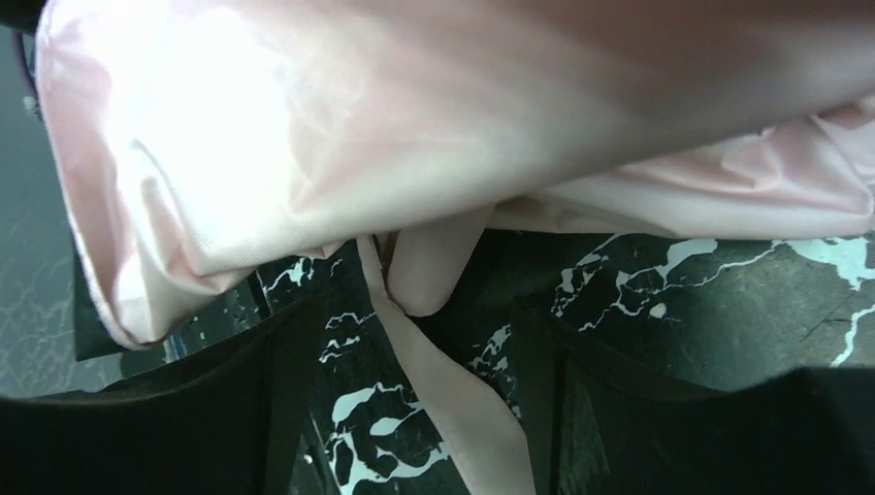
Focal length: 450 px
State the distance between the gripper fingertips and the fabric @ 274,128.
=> approx 75 millimetres
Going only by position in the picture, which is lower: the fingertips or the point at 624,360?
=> the point at 624,360
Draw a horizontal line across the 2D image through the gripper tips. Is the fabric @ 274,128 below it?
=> no
